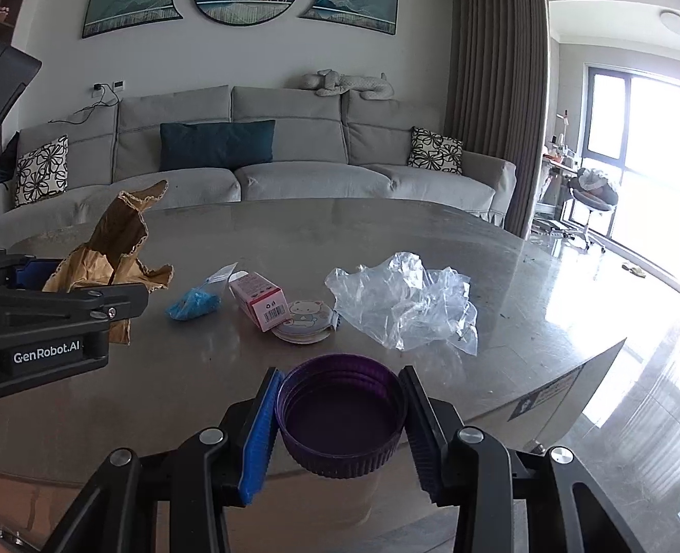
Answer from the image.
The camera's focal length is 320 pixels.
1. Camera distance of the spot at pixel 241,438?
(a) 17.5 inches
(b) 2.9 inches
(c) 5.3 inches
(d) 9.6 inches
b
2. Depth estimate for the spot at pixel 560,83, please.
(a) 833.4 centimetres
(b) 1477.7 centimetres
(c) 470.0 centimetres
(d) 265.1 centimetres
d
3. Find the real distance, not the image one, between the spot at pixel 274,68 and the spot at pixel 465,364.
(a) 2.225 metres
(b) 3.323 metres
a
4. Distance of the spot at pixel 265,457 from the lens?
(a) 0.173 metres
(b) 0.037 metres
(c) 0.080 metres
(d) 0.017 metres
c
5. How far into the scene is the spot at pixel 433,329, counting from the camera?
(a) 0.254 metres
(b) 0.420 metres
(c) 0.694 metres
a
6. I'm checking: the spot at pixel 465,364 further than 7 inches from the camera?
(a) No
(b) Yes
b
